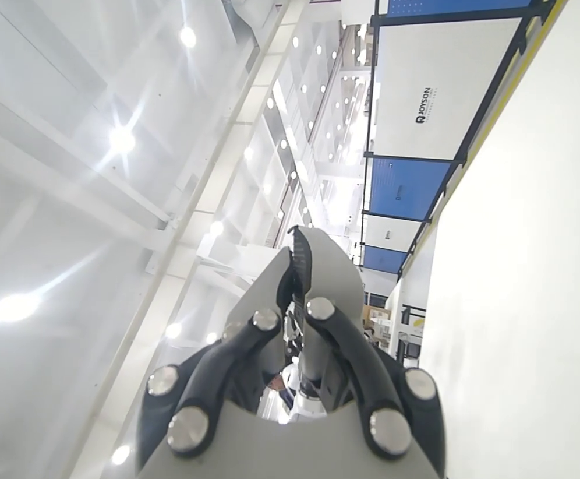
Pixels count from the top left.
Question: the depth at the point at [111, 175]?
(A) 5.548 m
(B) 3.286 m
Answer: B

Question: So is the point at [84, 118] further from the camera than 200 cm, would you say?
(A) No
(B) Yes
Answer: B

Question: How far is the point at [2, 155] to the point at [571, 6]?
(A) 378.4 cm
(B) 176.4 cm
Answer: A

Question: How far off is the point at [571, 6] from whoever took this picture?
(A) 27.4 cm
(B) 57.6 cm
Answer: A

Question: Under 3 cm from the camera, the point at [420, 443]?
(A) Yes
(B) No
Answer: B

